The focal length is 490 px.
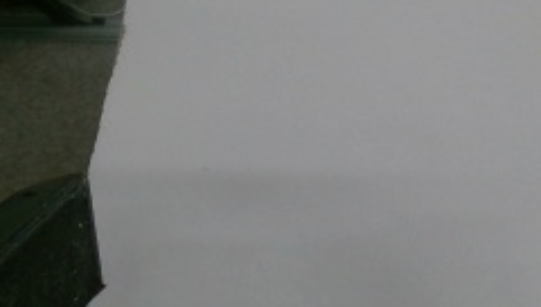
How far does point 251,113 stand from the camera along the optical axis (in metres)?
0.235

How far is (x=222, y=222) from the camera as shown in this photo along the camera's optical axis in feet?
0.654

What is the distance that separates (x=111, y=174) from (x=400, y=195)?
125 millimetres

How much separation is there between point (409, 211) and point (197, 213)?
0.289ft

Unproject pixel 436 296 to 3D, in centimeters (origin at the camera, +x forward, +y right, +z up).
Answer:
(18.0, 6.3, -5.4)

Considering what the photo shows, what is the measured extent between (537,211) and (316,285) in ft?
0.330

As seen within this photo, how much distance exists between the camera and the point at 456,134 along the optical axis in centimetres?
22.8

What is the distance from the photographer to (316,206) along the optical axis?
0.669ft

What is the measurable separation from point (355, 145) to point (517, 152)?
0.247 ft

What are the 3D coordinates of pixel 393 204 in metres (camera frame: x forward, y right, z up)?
(0.204, 0.052, -0.022)

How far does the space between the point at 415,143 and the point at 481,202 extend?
0.039 meters

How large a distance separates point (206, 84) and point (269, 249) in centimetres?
9.5

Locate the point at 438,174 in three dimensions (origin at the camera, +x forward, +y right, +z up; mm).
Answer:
(213, 74, -10)

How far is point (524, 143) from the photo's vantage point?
225mm

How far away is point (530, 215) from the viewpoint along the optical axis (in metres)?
0.201

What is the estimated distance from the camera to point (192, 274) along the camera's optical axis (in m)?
0.187

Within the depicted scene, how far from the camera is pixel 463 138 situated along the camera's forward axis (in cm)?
22.6

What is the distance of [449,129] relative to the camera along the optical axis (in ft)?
0.755
